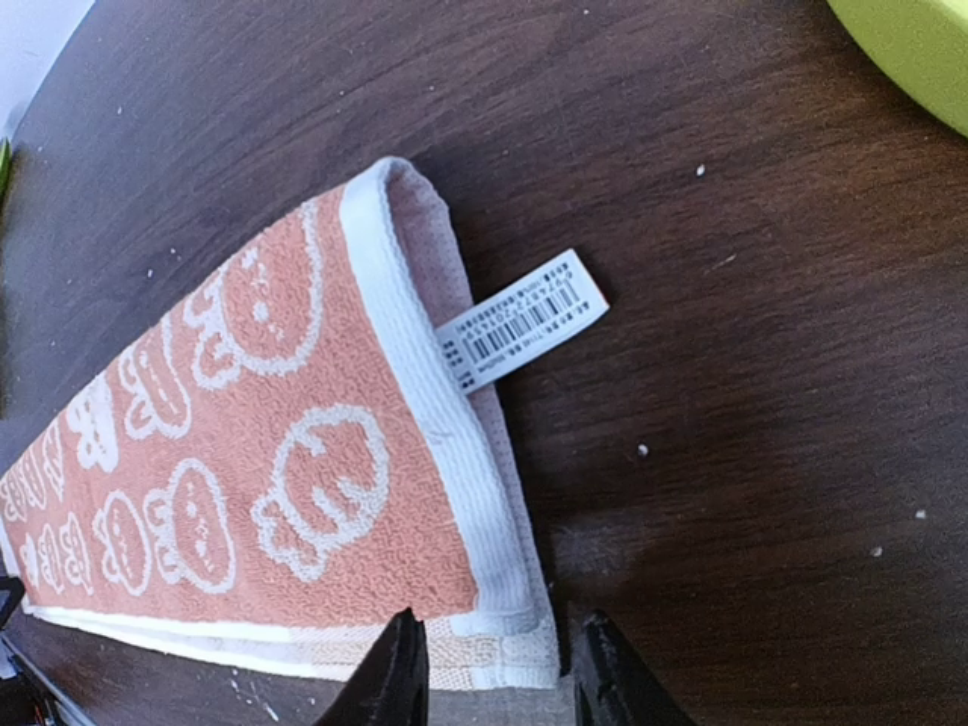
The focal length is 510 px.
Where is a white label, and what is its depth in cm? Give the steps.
Location: (555, 301)
Edge pixels: (502, 293), (540, 355)
Size in pixels = √((540 − 502)² + (355 − 293)²) = 73 px
Physical size ≈ 1.6 cm
Distance from the camera = focal length × physical size / size in pixels = 510 × 1.6 / 73 = 11.2 cm
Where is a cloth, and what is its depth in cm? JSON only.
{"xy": [277, 477], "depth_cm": 13.0}
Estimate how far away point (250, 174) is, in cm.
16.2
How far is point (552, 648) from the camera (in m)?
0.103
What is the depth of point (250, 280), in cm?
12.3
